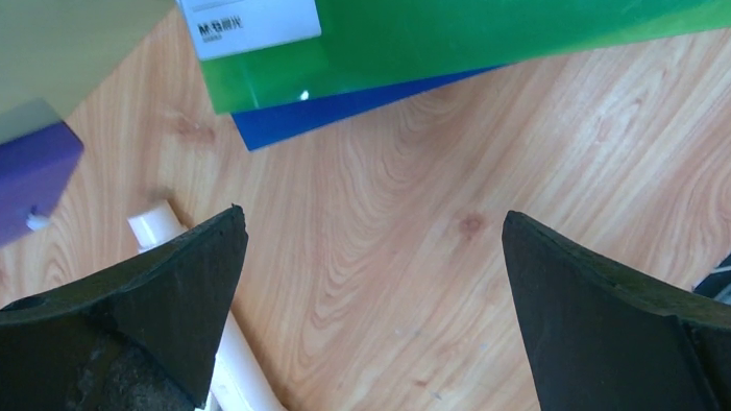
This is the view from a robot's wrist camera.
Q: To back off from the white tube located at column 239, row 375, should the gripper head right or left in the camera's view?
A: Right
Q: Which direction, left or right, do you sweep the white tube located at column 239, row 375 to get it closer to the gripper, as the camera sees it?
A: Right
